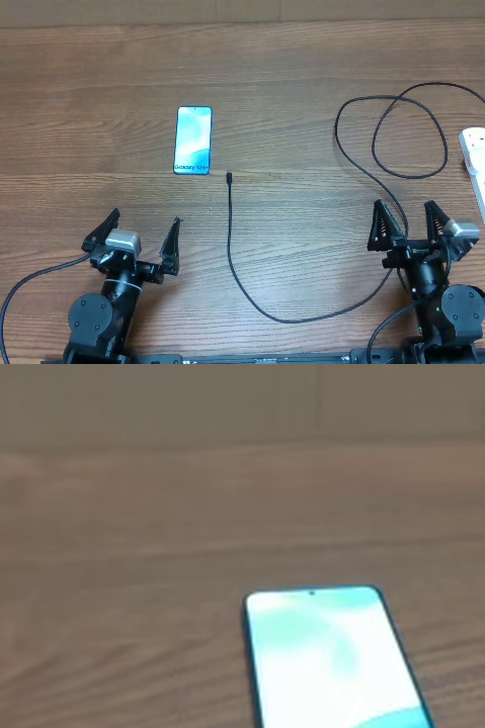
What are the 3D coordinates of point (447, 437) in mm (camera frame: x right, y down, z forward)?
(169, -89, 634)

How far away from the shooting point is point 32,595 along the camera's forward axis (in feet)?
1.440

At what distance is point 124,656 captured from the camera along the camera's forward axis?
39.2 cm

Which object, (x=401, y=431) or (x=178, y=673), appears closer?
(x=178, y=673)

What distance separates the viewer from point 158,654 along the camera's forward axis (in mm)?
393

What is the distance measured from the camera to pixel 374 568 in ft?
1.505

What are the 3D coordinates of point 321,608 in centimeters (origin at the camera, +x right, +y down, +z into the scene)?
(4.2, 3.2, 41.1)

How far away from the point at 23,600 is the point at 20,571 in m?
0.029

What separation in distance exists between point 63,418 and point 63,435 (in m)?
0.013

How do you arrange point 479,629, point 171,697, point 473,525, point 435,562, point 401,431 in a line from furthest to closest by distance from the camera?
point 401,431 > point 473,525 > point 435,562 > point 479,629 > point 171,697

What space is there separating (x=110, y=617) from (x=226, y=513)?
129 millimetres

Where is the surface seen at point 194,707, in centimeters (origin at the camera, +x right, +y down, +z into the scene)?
(-2.0, 7.3, 35.9)

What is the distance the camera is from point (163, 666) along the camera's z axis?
0.386 metres

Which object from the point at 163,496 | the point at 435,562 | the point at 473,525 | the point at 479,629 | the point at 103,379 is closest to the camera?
the point at 479,629

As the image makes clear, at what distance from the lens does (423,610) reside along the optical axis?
0.424m

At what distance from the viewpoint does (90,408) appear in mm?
599

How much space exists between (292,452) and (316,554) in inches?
6.03

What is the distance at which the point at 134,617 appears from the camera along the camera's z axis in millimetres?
420

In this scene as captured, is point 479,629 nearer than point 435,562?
Yes

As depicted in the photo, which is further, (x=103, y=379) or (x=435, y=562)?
(x=103, y=379)

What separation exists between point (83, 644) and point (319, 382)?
30.3 centimetres

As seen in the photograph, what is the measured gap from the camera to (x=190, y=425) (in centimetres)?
61.3

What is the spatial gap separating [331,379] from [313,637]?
0.921 ft
